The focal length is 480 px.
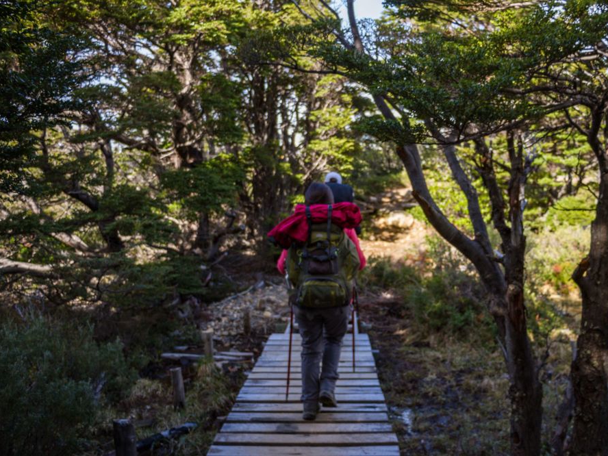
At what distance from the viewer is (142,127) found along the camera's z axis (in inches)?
366

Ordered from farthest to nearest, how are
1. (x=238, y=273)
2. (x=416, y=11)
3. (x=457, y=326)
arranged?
(x=238, y=273)
(x=457, y=326)
(x=416, y=11)

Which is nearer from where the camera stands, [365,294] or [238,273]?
[365,294]

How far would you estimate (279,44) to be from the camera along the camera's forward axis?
16.6ft

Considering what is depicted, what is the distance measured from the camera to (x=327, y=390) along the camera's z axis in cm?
432

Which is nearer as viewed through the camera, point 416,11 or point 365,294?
point 416,11

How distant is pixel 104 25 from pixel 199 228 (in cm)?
502

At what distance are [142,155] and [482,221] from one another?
12.2 meters

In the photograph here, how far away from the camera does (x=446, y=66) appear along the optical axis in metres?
3.40

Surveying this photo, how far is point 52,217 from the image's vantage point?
9.70m

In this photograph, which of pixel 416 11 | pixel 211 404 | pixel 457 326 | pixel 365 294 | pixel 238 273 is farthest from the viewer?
pixel 238 273

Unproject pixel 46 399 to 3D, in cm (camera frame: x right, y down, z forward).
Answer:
(-206, 138, 394)

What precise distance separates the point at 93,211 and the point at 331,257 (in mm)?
6847

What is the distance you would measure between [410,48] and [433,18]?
955 mm

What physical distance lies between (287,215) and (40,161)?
7.96m

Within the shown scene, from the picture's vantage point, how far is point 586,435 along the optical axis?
354 cm

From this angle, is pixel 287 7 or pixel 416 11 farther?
pixel 287 7

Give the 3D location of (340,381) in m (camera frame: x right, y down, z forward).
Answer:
(0.41, 1.69, 5.33)

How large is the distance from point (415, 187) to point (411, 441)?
2618 millimetres

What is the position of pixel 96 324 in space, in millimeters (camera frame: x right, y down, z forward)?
(-3304, 1543, 7797)

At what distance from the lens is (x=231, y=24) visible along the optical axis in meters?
10.6

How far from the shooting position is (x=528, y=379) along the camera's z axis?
372 centimetres

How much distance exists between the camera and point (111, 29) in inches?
425
